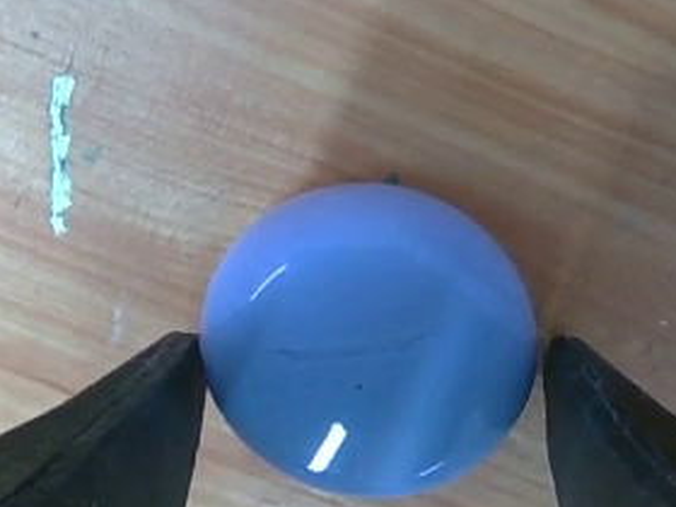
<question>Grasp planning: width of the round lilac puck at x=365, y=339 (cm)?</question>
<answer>4.7 centimeters</answer>
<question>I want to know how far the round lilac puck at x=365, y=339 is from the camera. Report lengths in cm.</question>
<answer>12.7 centimeters</answer>
